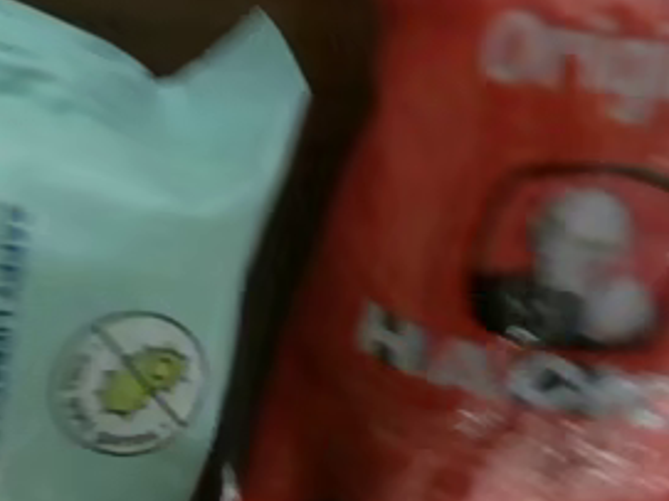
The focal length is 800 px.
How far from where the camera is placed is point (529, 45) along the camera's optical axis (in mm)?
80

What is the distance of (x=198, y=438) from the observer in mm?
67

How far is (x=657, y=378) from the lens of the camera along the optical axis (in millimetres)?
89

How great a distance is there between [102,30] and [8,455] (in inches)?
1.61

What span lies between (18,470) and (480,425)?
47mm

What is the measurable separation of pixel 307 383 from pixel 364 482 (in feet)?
0.040

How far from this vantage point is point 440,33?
8.2cm

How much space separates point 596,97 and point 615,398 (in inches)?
1.24

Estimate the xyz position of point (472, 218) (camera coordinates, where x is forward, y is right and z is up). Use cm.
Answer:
(8.3, 1.4, 0.3)

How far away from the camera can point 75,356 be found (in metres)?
0.060

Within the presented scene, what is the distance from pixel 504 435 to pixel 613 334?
0.051ft

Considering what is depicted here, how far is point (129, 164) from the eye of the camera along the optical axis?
60 millimetres

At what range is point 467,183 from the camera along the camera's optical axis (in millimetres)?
83

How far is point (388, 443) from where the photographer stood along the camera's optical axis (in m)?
0.086

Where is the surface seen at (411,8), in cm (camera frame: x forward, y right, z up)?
(8.2, 0.7, 2.4)

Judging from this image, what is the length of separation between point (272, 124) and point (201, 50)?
0.053 ft

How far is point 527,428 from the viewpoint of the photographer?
8.7 centimetres

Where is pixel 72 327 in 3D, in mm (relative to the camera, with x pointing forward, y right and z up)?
(58, -20, -6)
